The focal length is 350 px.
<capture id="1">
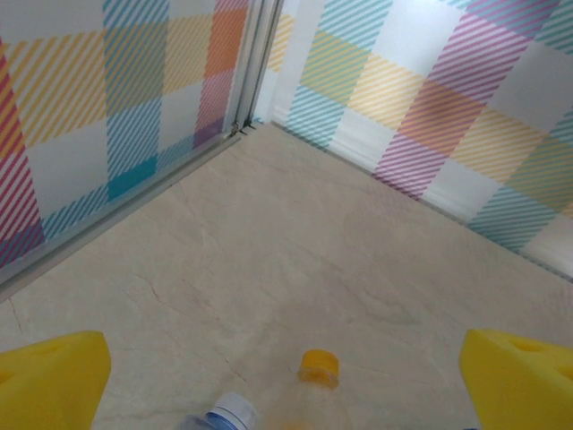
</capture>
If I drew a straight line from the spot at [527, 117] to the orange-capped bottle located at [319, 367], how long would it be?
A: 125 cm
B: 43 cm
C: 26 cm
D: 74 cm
B
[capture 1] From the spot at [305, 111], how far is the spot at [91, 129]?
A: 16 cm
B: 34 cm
B
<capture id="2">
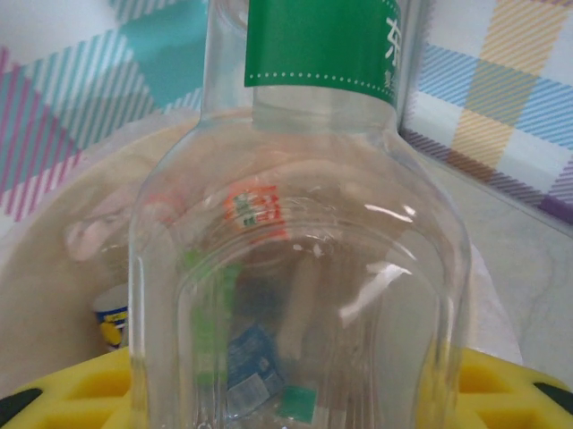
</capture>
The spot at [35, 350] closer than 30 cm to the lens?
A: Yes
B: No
A
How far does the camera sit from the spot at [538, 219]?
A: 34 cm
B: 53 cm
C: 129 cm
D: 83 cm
B
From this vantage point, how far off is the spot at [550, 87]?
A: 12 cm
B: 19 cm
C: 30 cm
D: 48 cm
D
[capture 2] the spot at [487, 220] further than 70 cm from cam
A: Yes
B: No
B
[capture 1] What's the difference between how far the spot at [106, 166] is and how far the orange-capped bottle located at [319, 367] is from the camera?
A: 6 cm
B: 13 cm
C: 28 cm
B
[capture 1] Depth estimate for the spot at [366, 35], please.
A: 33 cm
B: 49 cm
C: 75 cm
B
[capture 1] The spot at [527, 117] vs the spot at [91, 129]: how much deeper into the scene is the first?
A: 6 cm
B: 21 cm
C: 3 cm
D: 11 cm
D
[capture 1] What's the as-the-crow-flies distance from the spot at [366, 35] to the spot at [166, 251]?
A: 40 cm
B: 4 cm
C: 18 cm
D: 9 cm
A
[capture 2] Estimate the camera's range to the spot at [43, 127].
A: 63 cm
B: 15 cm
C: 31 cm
C
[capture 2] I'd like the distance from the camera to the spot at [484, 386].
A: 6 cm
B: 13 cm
A
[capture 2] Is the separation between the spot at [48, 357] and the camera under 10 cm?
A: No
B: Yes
A
